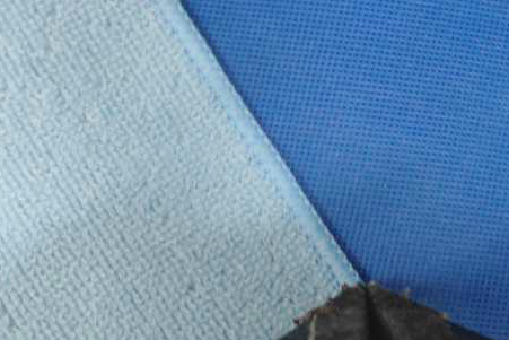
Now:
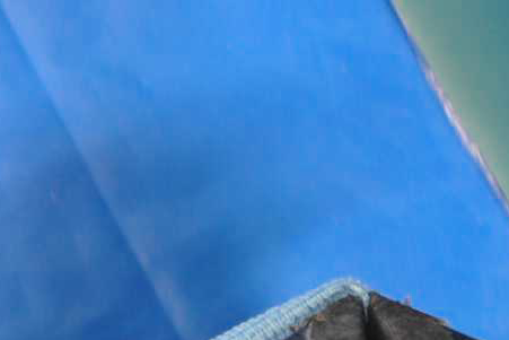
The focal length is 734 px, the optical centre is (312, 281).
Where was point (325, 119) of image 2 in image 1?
out of view
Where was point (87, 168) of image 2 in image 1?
out of view
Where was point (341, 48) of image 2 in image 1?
out of view
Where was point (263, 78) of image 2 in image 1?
out of view
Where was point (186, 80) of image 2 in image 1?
out of view
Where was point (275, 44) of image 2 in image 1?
out of view
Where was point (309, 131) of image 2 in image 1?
out of view
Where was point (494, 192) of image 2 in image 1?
out of view
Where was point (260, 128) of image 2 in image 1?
out of view
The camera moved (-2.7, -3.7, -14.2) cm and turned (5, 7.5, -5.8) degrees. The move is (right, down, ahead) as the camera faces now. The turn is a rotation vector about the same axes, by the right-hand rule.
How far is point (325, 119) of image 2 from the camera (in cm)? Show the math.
Match in image 1: out of view, so can't triangulate
Depth ≈ 34.7 cm
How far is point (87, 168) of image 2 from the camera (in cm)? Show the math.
Match in image 1: out of view, so can't triangulate
Depth ≈ 31.7 cm
